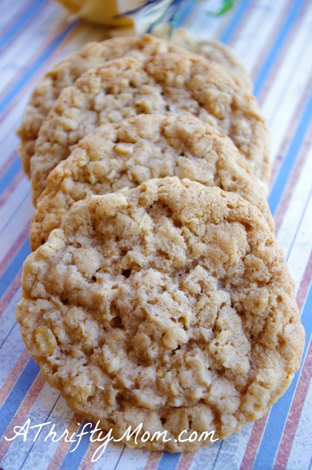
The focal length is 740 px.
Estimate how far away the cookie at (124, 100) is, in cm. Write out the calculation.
Endpoints: (29, 158), (269, 140)
True size ≈ 8.4 cm
Apparent size = √((269 - 29)² + (158 - 140)²) = 241 px
Distance = focal length · true size / apparent size = 740 · 8.4 / 241 = 25.8 cm
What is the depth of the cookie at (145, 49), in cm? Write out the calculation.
Endpoints: (18, 154), (241, 65)
True size ≈ 8.9 cm
Apparent size = √((241 - 18)² + (154 - 65)²) = 240 px
Distance = focal length · true size / apparent size = 740 · 8.9 / 240 = 27.4 cm
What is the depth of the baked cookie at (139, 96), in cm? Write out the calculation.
Endpoints: (30, 157), (269, 136)
True size ≈ 8.4 cm
Apparent size = √((269 - 30)² + (157 - 136)²) = 240 px
Distance = focal length · true size / apparent size = 740 · 8.4 / 240 = 25.9 cm
